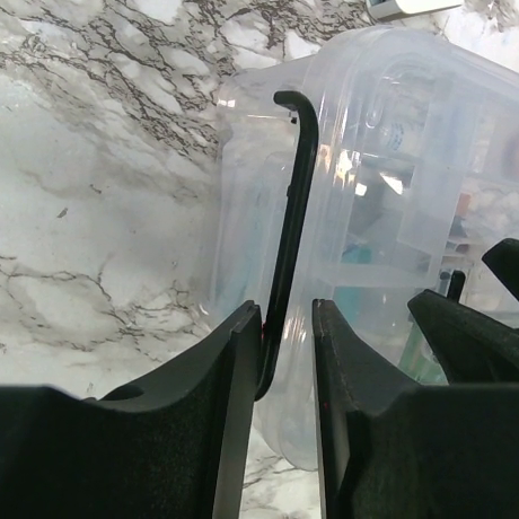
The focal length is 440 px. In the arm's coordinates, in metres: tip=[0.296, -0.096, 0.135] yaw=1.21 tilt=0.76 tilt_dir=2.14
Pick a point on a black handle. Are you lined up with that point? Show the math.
Black handle: pixel (293, 100)
Spot straight below the gripper: (285, 309)
Offset right in the image ≈ 0.009 m
Offset up in the image ≈ 0.066 m
Image right, in the arm's axes = (cos(yaw), sin(yaw)) = (cos(1.21), sin(1.21)) = (0.353, 0.936)
Image up, in the arm's axes = (-sin(yaw), cos(yaw)) = (-0.936, 0.353)
Move = offset right × image right + offset up × image up = 0.009 × (0.353, 0.936) + 0.066 × (-0.936, 0.353) = (-0.059, 0.032) m
Target = tip + move = (0.296, -0.096) + (-0.059, 0.032) = (0.237, -0.064) m
Distance to move = √((-0.059)² + 0.032²) = 0.067 m
Lined up (within 0.02 m)? 0.067 ≥ 0.02, so no
